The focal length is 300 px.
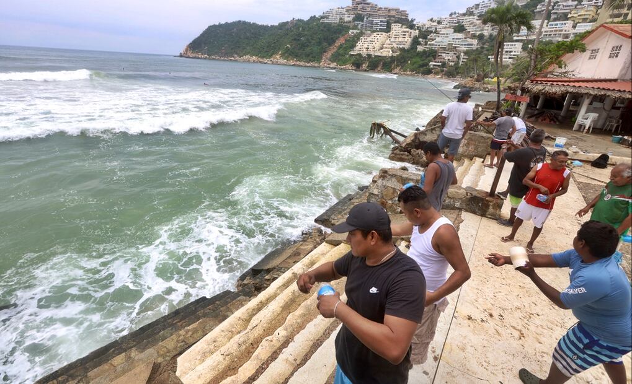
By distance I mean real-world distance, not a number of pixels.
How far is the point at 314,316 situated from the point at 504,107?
1983 centimetres

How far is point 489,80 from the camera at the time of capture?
78938mm

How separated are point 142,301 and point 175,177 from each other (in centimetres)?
605

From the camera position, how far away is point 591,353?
228 centimetres

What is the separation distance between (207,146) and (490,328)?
1389 cm

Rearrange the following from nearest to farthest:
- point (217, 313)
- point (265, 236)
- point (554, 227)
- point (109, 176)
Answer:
point (217, 313)
point (554, 227)
point (265, 236)
point (109, 176)

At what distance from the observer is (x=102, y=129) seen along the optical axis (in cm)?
1476

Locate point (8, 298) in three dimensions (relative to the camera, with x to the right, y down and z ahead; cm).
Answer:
(-545, 190, 539)

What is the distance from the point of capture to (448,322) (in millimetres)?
3492

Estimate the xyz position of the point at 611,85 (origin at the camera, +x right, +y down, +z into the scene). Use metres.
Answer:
(12.85, -4.63, 13.23)

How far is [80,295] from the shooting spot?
5.66 meters

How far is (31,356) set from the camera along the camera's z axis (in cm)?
456

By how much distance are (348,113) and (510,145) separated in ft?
62.3

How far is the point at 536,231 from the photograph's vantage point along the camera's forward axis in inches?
187

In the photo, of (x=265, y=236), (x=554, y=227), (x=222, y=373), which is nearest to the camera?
(x=222, y=373)

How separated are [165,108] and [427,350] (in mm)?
22763

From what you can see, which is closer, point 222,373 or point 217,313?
point 222,373

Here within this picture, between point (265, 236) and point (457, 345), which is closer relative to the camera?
point (457, 345)

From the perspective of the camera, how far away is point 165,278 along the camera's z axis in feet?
20.5

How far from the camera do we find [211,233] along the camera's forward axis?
25.3 ft

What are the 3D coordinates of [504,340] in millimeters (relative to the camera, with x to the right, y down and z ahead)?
(2051, 1622, 3305)

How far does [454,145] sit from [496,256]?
5.15 metres

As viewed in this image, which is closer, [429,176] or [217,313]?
[429,176]
